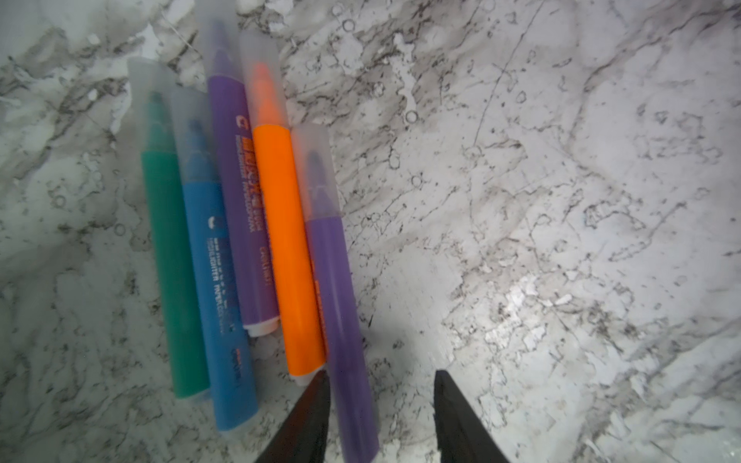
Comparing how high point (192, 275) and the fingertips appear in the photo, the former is higher.
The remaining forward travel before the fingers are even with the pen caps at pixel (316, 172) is 0.05 meters.
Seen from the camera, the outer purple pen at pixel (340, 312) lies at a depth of 0.10 meters.
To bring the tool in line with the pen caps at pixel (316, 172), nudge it left.
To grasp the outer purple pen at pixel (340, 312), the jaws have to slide left.
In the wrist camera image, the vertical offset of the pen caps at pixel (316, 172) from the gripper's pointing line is 0.06 meters up.
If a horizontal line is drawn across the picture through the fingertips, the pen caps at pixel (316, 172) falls above it.
